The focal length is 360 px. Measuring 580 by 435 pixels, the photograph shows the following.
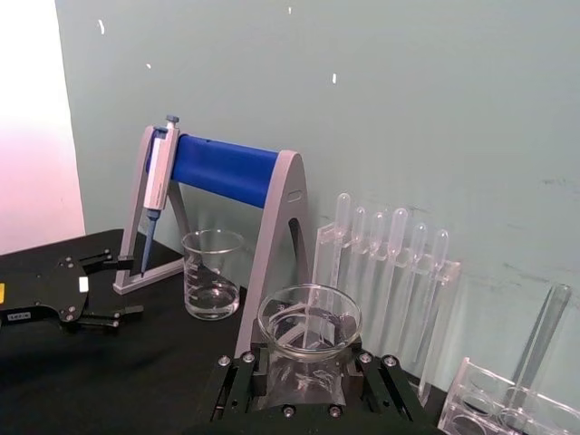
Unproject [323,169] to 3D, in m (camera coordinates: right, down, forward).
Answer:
(0.048, -0.065, 0.487)

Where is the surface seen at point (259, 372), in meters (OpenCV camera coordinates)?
(-0.011, 0.059, 0.136)

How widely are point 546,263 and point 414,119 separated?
0.196 metres

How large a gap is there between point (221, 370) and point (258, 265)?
0.284m

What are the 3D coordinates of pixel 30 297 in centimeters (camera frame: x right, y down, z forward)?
(-25.1, 7.8, 34.4)

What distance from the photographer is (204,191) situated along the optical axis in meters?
0.663

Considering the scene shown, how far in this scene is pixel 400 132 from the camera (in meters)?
0.408

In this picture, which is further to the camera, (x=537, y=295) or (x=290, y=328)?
(x=537, y=295)

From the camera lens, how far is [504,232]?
36.3cm

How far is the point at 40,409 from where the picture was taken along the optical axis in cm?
37.3

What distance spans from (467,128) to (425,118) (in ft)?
0.146

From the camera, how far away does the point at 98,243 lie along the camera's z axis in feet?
2.457

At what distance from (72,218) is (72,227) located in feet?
0.093

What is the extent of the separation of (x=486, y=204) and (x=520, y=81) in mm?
120

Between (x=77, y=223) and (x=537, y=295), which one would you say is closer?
(x=537, y=295)

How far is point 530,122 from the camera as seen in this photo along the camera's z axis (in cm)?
32.9

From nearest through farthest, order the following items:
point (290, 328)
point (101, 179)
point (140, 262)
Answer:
1. point (290, 328)
2. point (140, 262)
3. point (101, 179)

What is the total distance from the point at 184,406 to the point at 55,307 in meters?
0.170

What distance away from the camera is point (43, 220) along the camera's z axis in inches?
38.44

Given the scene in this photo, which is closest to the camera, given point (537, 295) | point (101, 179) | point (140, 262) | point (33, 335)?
point (537, 295)

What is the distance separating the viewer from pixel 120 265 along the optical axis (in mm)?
423

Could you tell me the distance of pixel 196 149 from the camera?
498mm

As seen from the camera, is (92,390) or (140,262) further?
(140,262)
